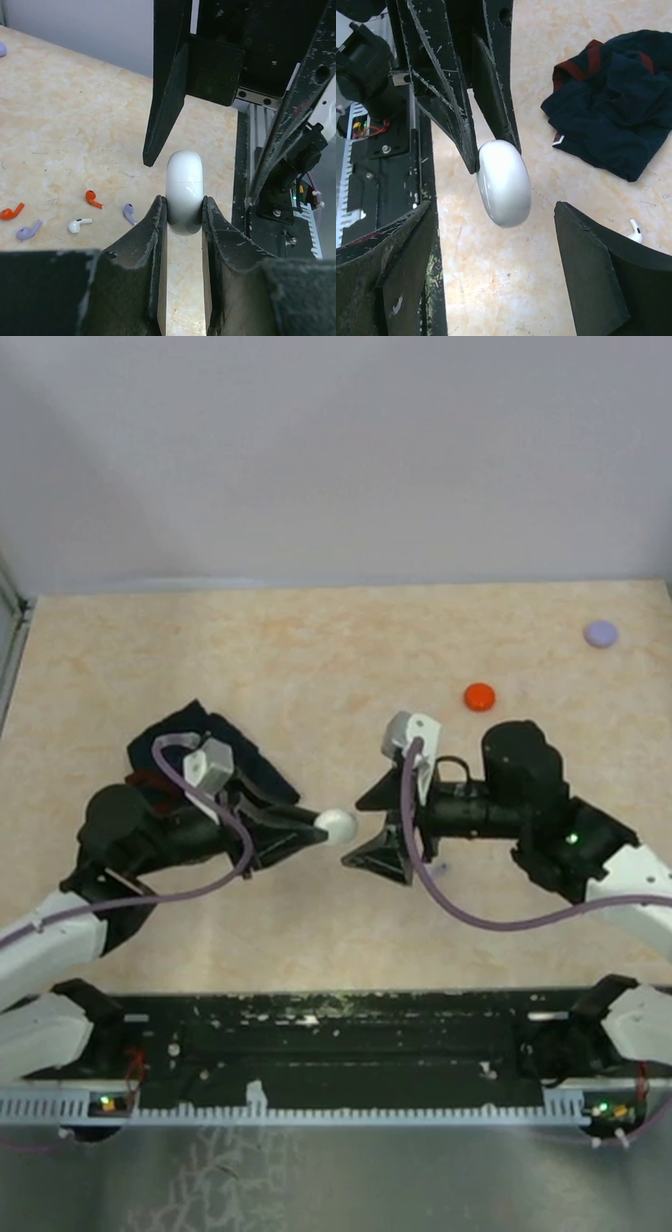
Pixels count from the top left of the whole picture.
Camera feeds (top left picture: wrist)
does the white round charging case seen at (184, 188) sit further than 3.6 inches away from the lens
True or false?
True.

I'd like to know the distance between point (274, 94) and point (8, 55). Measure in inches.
The distance of point (274, 94) from point (8, 55) is about 25.6 inches.

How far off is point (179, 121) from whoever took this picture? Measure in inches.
The distance between the lens and point (179, 121) is 24.2 inches.

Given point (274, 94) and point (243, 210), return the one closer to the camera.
Checking point (274, 94) against point (243, 210), the one with less depth is point (274, 94).

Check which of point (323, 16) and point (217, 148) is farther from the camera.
Of the two, point (323, 16) and point (217, 148), the farther is point (217, 148).

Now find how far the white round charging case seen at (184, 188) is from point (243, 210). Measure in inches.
The distance separating point (243, 210) and the white round charging case seen at (184, 188) is roughly 15.1 inches.

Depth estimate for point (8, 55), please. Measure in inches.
The distance between the lens and point (8, 55) is 24.9 inches.

